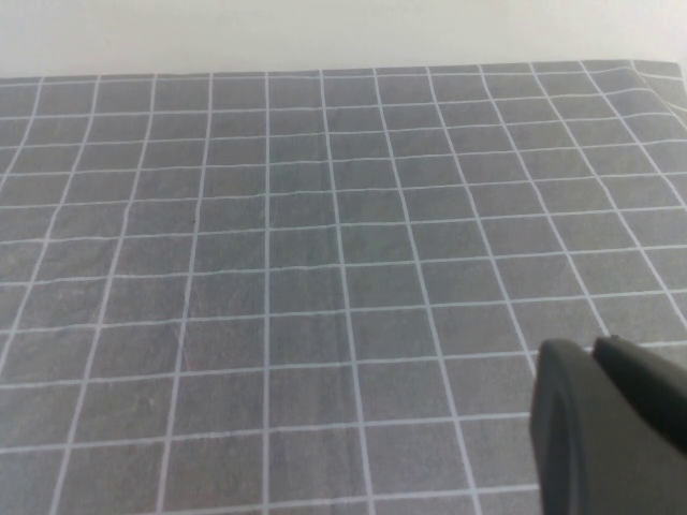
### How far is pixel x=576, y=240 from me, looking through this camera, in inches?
17.6 inches

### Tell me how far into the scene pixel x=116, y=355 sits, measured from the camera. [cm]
37.0 centimeters

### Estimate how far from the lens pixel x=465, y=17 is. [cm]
58.7 centimeters

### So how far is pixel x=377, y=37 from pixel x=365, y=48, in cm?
1.5 centimeters

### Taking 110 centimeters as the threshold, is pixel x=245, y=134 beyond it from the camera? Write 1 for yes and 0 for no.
0

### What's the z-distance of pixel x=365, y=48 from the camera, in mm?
598 millimeters

